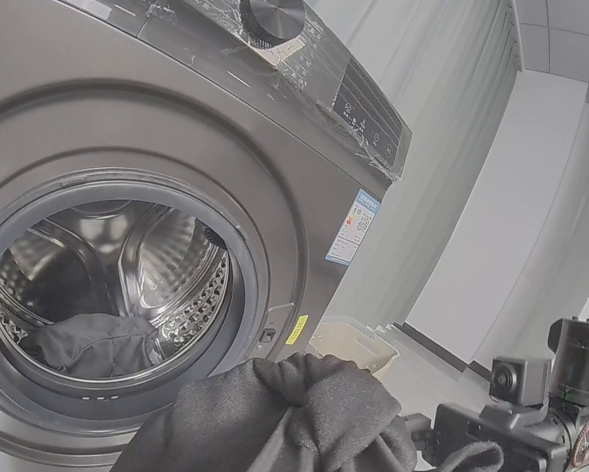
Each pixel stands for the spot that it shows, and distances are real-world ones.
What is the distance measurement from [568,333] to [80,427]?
498mm

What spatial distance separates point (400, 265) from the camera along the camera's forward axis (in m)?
1.884

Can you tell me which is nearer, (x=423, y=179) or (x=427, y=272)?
(x=423, y=179)

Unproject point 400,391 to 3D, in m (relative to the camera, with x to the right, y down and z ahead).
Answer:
(0.589, 0.870, 1.375)

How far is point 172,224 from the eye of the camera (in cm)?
55.5

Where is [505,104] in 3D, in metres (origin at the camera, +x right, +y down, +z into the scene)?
(1.997, -1.316, 2.159)

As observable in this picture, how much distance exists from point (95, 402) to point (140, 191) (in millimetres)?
303

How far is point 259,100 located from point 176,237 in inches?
16.20

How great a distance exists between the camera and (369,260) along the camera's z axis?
1.582 metres

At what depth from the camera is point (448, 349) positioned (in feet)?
6.966

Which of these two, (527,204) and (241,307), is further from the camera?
(527,204)

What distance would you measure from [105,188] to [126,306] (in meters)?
0.426

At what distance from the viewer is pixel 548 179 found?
188.8 cm

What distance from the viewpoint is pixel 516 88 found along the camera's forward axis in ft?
7.039

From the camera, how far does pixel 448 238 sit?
7.600 ft

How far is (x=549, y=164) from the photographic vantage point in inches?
74.56

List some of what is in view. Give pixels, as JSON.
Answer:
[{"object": "cloth", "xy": [233, 415]}]

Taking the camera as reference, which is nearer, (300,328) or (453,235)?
(300,328)
